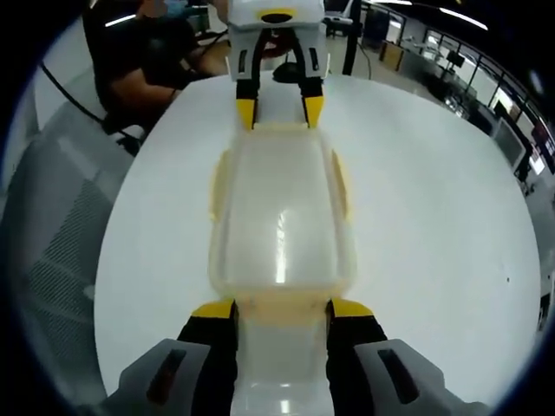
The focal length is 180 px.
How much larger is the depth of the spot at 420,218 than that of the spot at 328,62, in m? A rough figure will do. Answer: 0.02 m
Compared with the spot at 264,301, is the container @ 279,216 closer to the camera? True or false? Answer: false
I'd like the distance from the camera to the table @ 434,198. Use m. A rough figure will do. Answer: 0.17 m
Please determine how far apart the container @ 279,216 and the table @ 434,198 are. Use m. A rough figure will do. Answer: 0.19 m
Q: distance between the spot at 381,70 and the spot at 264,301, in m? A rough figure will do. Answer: 3.68 m
